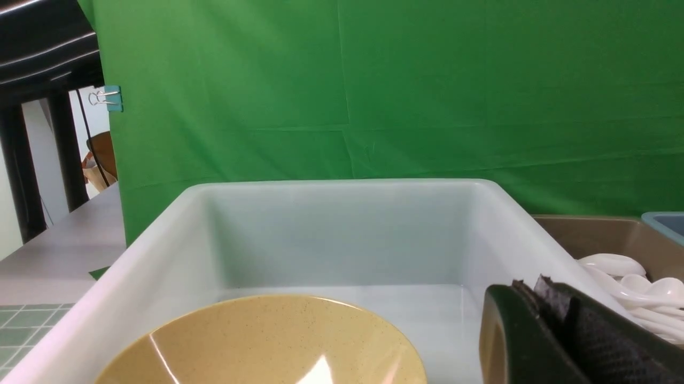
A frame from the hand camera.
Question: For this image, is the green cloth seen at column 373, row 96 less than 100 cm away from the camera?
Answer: Yes

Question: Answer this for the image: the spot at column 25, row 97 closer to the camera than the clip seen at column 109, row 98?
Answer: No

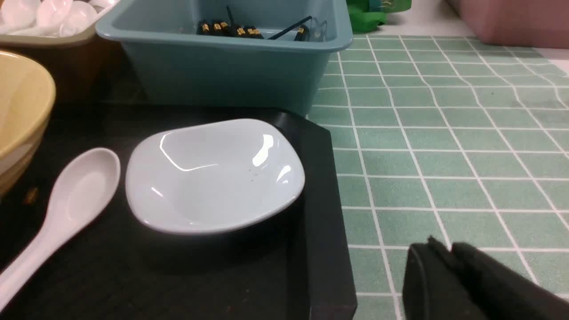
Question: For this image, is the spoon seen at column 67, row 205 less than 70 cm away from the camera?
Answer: Yes

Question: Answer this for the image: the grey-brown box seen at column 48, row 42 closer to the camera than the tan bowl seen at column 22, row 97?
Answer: No

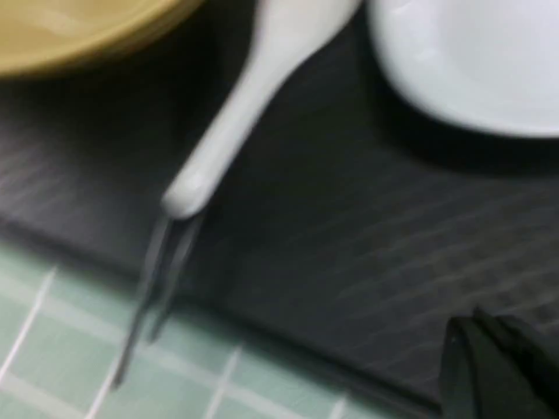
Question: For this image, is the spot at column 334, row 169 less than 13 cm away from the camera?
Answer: No

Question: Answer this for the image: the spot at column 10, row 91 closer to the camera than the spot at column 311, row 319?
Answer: No

